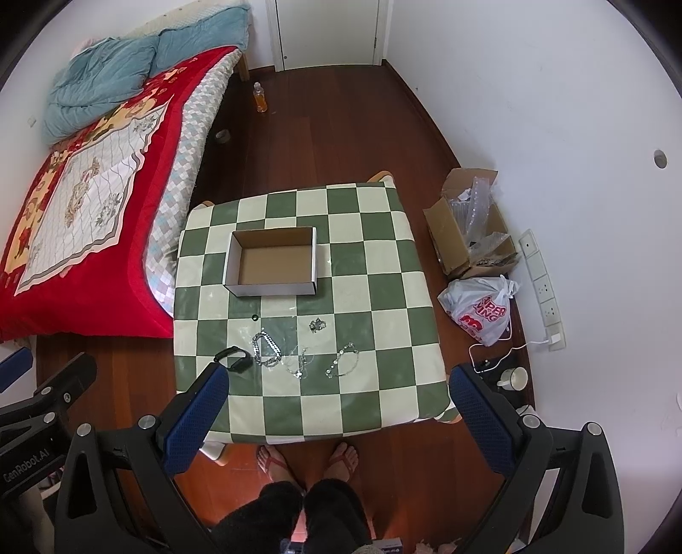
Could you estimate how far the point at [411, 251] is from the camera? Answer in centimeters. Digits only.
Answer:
58.3
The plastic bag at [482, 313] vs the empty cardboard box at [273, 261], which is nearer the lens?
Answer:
empty cardboard box
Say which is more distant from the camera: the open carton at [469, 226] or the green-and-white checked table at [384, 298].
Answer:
open carton
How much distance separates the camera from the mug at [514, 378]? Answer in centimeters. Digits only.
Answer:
79.2
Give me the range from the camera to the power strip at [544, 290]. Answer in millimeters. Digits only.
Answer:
742
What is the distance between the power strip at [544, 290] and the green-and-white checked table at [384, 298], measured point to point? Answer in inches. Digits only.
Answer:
26.7
